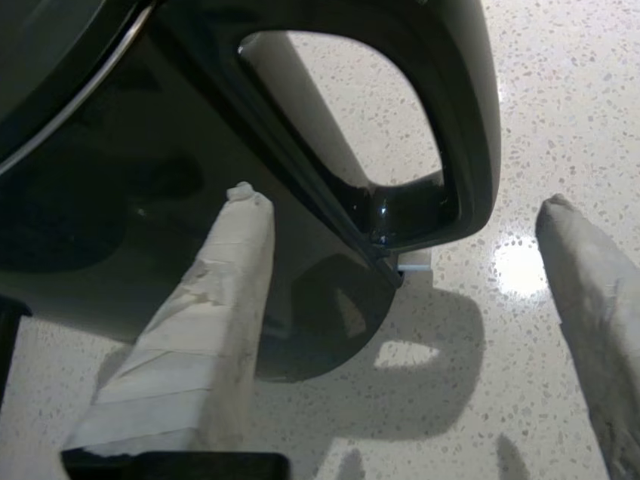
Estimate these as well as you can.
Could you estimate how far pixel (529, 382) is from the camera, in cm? About 22.5 cm
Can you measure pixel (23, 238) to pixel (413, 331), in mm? About 194 mm
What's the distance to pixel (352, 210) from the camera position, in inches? About 6.5 in
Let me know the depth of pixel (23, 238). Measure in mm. About 101 mm
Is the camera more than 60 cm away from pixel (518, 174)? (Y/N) N
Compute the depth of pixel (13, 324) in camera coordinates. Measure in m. About 0.350 m
